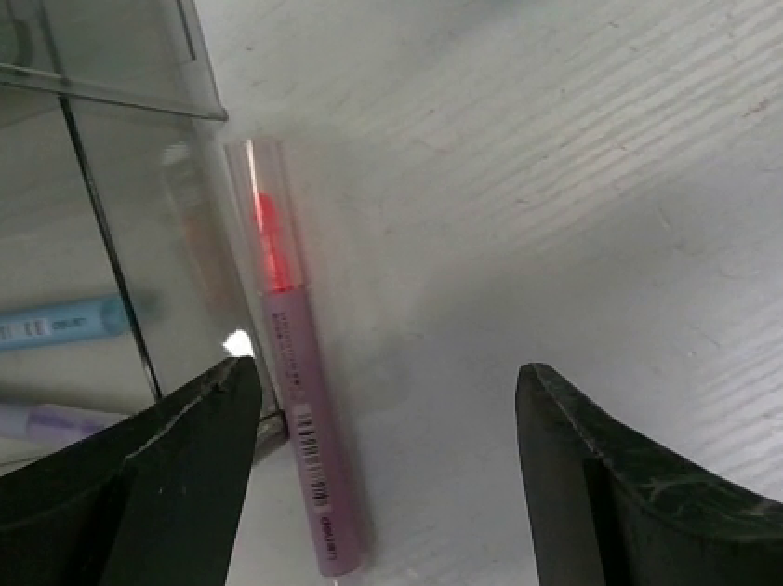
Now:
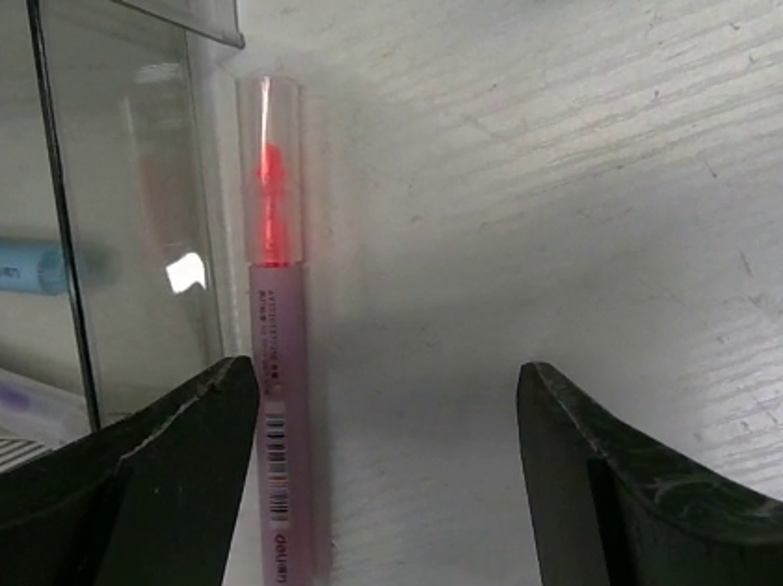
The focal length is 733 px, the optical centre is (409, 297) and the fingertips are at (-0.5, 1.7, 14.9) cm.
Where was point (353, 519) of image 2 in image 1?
[385, 498]
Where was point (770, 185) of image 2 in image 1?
[671, 147]
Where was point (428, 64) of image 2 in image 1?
[376, 103]
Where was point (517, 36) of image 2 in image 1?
[443, 67]
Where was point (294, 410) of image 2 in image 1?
[319, 410]
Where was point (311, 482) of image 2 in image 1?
[345, 471]
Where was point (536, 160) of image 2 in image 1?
[477, 165]
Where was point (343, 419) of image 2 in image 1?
[365, 414]
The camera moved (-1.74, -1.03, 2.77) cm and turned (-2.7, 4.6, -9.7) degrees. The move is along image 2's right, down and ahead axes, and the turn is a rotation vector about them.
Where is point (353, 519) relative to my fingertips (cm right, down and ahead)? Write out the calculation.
In image 1: (385, 498)
Lens distortion: small
With the camera's turn undone = (385, 498) rotated by (2.7, -4.6, 9.7) degrees = (296, 451)
Parallax in y = 451 − 519 = -68 px
Pixels from centre = 451 − 297 = 154 px
Depth = (focal length × move down − pixels from centre × move ahead) ÷ parallax = (733 × (-1.03) − 154 × 2.77) ÷ (-68) = (-754.99 − 426.58) ÷ (-68) = -1181.57 ÷ (-68) = 17.4 cm
Right of the camera = (x − centre x) × depth ÷ focal length = (353 − 409) × 17.4 ÷ 733 = -1.3 cm
Down from the camera = (y − centre y) × depth ÷ focal length = (519 − 297) × 17.4 ÷ 733 = 5.3 cm
Offset = (right, down, depth) − fingertips = (-1.3, 5.3, 17.4) − (-0.5, 1.7, 14.9) = (-0.8, 3.6, 2.5) cm
Between the fingers? no
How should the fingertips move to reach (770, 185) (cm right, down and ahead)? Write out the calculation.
In image 1: (671, 147)
Lens distortion: small
With the camera's turn undone = (671, 147) rotated by (2.7, -4.6, 9.7) degrees = (632, 156)
Parallax in x = 632 − 770 = -138 px
Pixels from centre = 632 − 409 = 223 px
Depth = (focal length × move right − pixels from centre × move ahead) ÷ parallax = (733 × (-1.74) − 223 × 2.77) ÷ (-138) = (-1275.42 − 617.71) ÷ (-138) = -1893.13 ÷ (-138) = 13.7 cm
Right of the camera = (x − centre x) × depth ÷ focal length = (770 − 409) × 13.7 ÷ 733 = 6.7 cm
Down from the camera = (y − centre y) × depth ÷ focal length = (185 − 297) × 13.7 ÷ 733 = -2.1 cm
Offset = (right, down, depth) − fingertips = (6.7, -2.1, 13.7) − (-0.5, 1.7, 14.9) = (7.2, -3.8, -1.2) cm
Between the fingers? no
